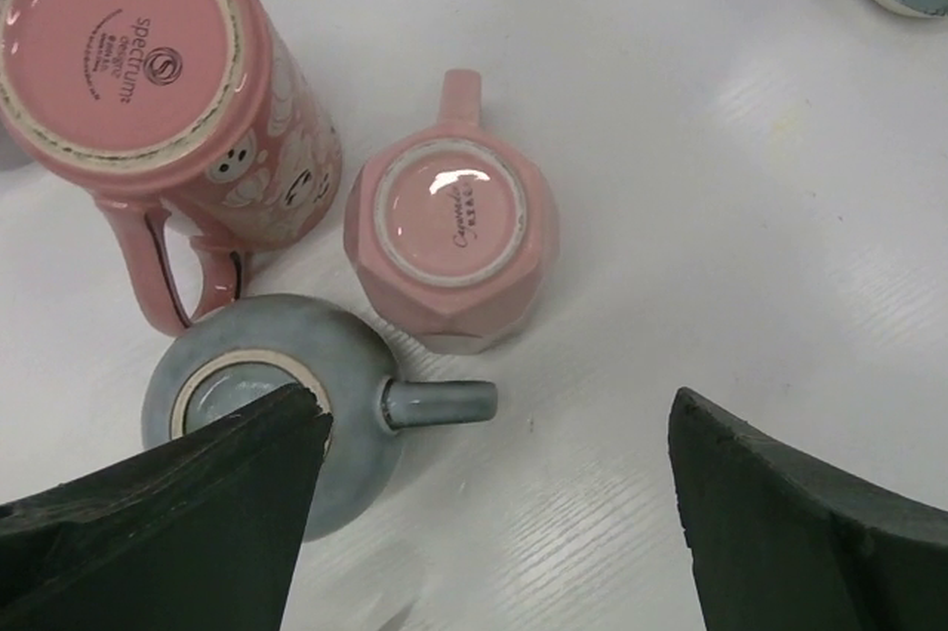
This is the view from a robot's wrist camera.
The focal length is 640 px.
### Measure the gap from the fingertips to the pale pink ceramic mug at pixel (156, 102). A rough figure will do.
Roughly 0.14 m.

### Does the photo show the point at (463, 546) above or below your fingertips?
Below.

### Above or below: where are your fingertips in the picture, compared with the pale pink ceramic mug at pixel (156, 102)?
Below.

